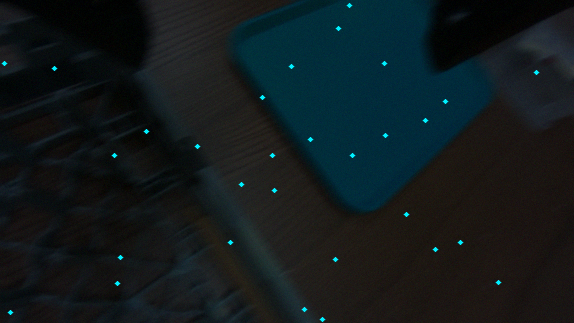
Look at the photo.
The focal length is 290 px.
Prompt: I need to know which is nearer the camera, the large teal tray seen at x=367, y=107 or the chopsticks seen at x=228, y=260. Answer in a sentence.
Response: The closer one is the chopsticks.

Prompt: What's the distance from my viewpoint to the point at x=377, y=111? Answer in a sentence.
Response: I'd estimate 43.7cm.

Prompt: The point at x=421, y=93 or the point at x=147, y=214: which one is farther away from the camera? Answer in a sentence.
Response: My answer is the point at x=421, y=93.

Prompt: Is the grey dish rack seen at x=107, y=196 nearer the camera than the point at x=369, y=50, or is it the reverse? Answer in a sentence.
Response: The grey dish rack seen at x=107, y=196 is closer.

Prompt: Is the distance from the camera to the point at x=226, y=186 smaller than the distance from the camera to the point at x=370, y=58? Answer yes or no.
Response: Yes

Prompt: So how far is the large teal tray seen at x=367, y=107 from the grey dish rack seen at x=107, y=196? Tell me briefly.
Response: Estimated: 35.0cm.

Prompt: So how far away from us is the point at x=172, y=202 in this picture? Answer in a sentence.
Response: The depth is 30.2cm.

